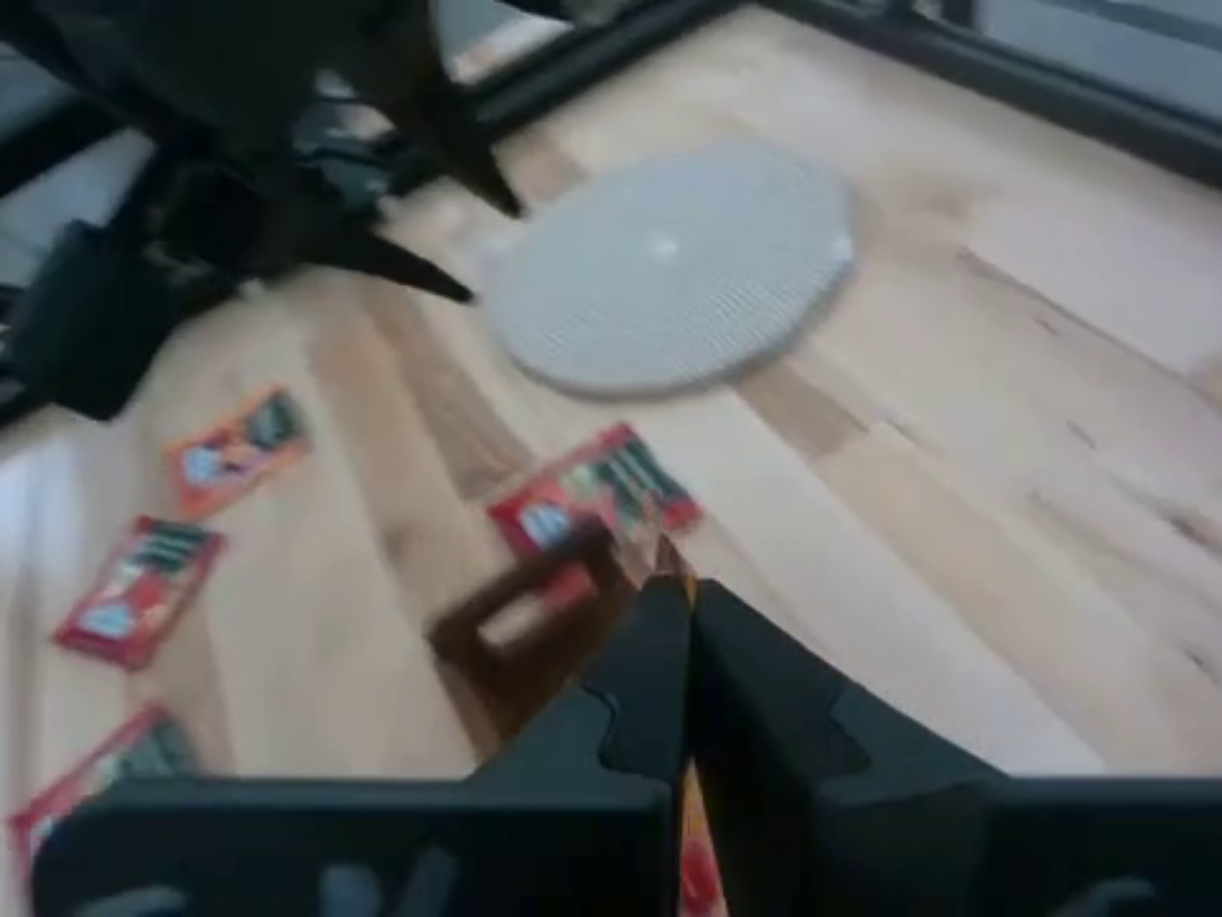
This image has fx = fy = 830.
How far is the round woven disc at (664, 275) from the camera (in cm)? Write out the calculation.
Real span ≈ 19.1 cm
Opposite edges: (490, 319), (849, 230)
Span in pixels = √((849 − 490)² + (319 − 230)²) = 370 px
Distance = focal length × real span / span in pixels = 830 × 19.1 / 370 = 42.8 cm
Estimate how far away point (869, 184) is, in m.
0.436
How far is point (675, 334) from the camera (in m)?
0.399
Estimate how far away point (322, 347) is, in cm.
49.5
